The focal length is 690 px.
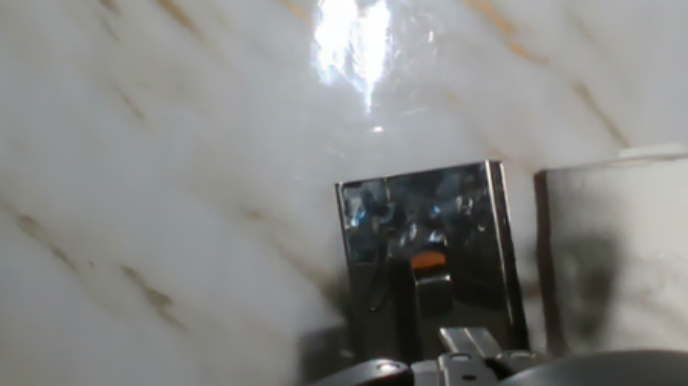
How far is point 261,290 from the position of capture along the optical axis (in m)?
0.431

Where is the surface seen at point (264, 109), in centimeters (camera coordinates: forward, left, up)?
(42.3, 4.8, 5.1)

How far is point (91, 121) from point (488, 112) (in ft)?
0.792

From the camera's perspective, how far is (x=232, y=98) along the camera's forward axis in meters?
0.423

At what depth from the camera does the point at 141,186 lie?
0.428 m

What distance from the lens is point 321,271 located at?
0.429 m

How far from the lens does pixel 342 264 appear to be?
1.404 feet

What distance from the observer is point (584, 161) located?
0.419 m

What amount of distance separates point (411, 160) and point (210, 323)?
0.529 ft

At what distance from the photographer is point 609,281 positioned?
34.7cm

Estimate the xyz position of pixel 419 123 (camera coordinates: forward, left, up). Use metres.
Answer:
(0.420, -0.046, 0.042)

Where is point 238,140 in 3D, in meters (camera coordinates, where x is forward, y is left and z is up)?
(0.424, 0.065, 0.032)

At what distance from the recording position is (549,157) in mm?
420

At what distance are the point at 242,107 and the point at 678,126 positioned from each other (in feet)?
0.862

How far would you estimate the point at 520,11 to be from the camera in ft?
1.358

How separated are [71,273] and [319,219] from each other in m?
0.158

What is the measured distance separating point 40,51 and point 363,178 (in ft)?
0.689

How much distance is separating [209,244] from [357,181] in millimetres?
100
